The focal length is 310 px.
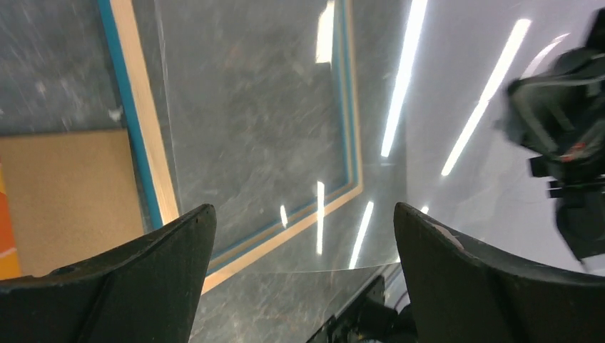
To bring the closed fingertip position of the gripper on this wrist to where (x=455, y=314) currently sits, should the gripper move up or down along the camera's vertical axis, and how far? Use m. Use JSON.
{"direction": "down", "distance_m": 0.022}

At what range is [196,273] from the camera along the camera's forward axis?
0.123 metres

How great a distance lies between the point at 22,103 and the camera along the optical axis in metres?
0.192

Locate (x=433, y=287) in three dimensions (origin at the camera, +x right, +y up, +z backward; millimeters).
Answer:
(42, -39, -103)

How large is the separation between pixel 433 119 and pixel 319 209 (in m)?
0.409

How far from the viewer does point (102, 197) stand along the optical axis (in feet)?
0.750

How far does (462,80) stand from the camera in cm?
65.2

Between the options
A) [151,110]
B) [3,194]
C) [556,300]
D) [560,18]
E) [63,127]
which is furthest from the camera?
[560,18]

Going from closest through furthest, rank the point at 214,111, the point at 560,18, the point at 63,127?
the point at 63,127 < the point at 214,111 < the point at 560,18

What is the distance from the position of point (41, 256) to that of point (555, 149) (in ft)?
1.355

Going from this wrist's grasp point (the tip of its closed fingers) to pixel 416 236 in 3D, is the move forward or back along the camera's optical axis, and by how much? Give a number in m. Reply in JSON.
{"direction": "back", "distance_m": 0.030}

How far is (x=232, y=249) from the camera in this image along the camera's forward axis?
0.331m

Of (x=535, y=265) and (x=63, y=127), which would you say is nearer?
(x=535, y=265)

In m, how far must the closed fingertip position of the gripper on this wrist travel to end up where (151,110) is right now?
0.172

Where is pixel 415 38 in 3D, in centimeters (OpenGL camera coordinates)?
(24.3, 30.0, -68.9)

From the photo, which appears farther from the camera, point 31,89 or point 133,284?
point 31,89

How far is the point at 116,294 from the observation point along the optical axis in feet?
0.236

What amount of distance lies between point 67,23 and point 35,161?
94mm

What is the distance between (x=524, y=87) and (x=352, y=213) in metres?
0.339

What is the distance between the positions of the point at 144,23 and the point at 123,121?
0.081 m

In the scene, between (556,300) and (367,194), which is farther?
(367,194)

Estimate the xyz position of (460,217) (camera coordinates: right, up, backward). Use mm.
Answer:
(359, -106, -720)

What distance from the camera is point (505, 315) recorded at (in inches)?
2.60

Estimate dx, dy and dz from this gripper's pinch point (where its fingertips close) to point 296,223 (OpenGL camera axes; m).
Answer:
(-0.013, -0.050, -0.268)

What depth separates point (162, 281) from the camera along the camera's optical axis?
94 mm

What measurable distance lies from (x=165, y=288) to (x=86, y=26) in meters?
0.214

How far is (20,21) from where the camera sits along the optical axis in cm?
18.9
